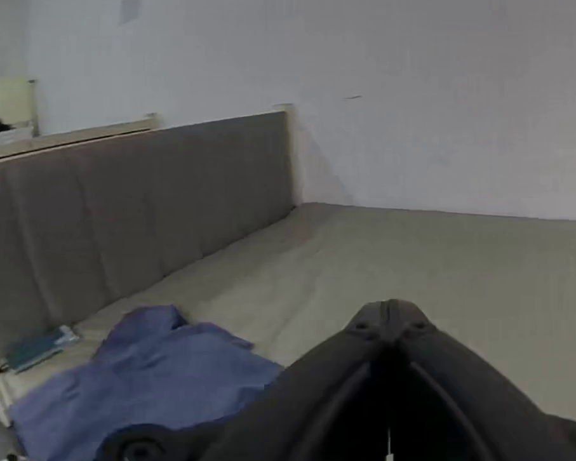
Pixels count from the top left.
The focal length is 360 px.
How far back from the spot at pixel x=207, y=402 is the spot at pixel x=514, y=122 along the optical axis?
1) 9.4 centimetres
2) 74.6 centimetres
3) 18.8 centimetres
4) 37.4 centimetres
4)
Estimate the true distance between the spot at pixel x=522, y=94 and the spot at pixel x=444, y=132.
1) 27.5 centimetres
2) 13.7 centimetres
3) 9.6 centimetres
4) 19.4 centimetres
1)
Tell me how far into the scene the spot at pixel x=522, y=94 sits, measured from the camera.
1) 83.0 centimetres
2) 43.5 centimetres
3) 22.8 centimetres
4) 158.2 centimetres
1)
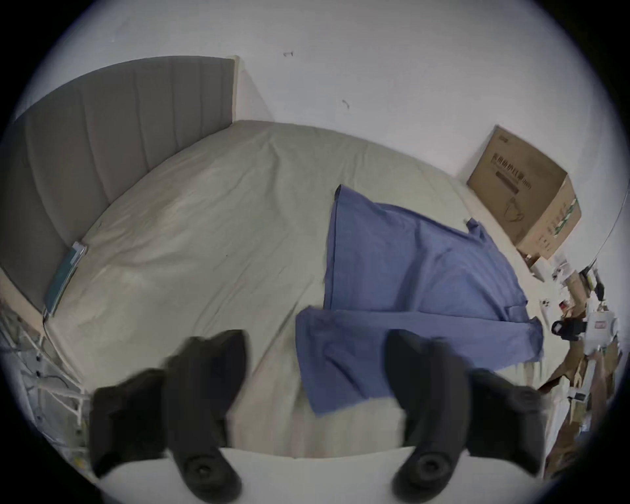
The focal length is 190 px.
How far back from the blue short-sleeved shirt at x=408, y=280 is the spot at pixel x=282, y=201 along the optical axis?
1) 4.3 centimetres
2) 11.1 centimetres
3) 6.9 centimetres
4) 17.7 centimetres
3)
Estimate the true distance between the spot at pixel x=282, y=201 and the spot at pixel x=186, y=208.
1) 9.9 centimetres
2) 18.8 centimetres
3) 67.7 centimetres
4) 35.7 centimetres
2)
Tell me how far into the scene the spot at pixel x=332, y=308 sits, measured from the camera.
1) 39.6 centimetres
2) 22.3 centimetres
2)
